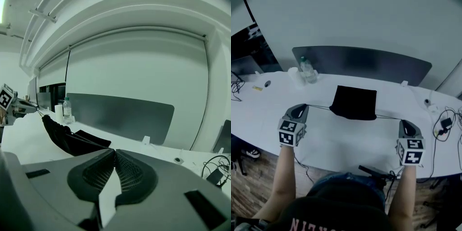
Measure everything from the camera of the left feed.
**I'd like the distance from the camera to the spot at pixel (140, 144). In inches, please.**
16.0 in

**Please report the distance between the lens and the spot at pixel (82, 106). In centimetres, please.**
53.0 cm

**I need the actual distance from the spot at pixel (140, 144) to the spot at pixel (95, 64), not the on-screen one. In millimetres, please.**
881 mm

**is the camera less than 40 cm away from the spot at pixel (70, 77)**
nope

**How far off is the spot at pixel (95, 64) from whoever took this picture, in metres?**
0.706 m

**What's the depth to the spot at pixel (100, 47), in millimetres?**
642 mm

